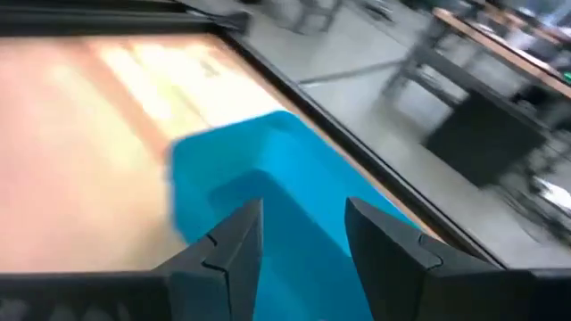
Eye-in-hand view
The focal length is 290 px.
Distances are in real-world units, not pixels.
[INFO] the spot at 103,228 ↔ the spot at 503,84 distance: 2.97 metres
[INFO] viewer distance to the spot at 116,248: 0.19 metres
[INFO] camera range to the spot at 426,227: 0.33 metres
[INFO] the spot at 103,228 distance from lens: 0.20 metres
